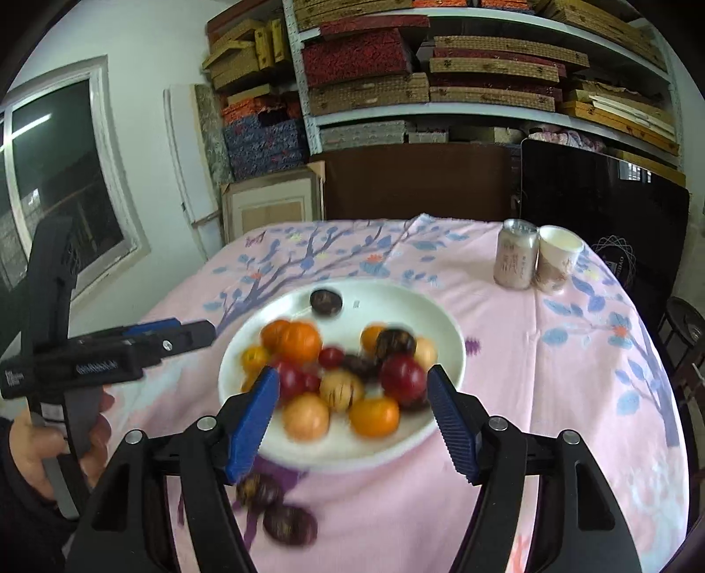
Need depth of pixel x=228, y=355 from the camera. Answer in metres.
It's 0.277 m away.
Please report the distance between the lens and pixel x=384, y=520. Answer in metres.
Around 0.154 m.
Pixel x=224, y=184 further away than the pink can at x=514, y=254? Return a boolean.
True
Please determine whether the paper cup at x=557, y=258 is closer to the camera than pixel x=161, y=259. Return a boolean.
True
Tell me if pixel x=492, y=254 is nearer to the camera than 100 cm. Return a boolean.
True
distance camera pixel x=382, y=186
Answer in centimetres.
That's 109.5 cm.
